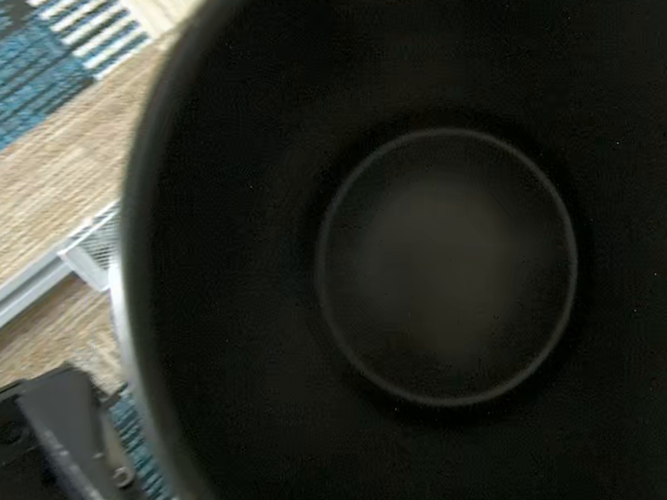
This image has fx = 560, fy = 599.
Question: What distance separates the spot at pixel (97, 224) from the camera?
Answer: 70.5 centimetres

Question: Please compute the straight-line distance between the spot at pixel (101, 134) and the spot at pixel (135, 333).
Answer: 67.9 centimetres

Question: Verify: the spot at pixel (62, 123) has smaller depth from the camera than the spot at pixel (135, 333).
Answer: nope

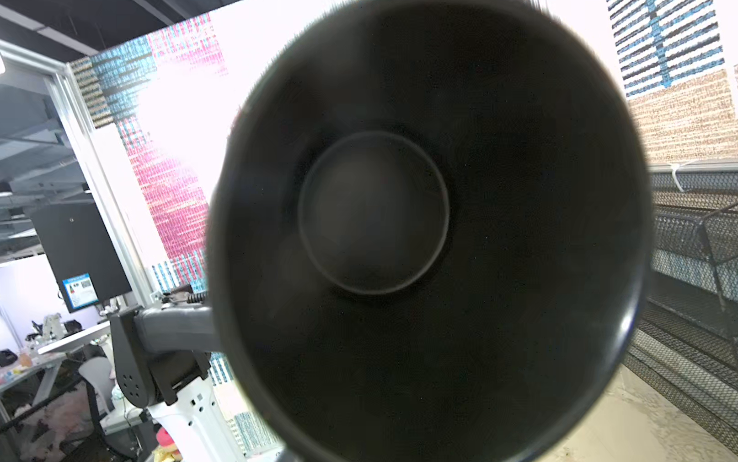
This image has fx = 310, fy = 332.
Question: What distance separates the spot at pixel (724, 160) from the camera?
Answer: 37.7 centimetres

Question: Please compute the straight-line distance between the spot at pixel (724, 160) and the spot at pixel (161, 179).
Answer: 100.0 centimetres

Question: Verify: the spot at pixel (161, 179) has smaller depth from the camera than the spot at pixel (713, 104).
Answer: nope

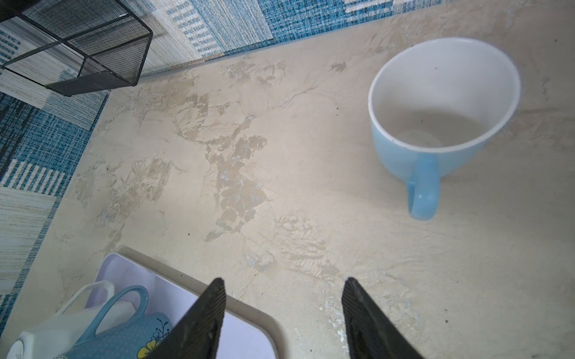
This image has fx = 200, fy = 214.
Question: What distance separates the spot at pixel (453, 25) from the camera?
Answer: 25.2 centimetres

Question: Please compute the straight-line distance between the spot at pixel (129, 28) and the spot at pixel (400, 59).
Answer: 53.9 centimetres

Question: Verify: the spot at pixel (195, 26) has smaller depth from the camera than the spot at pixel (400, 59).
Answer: nope

